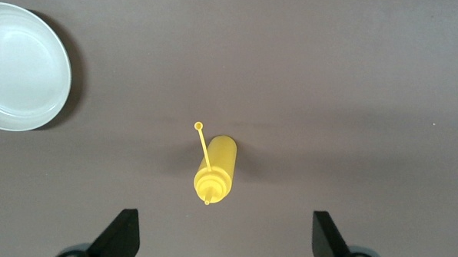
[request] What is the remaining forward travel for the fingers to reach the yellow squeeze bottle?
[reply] 19.5 cm
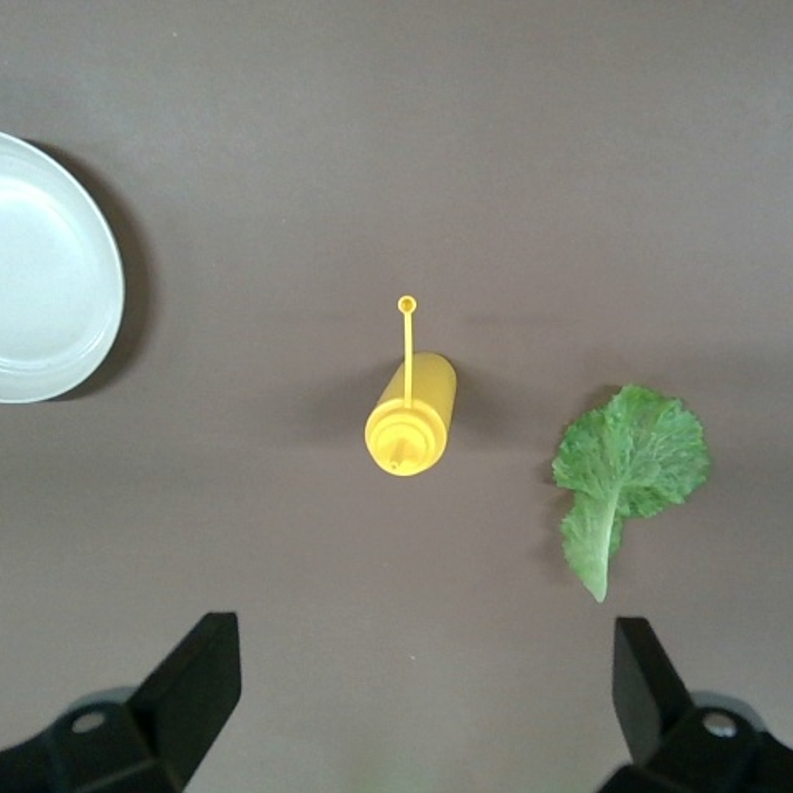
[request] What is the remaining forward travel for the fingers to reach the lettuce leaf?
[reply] 33.6 cm
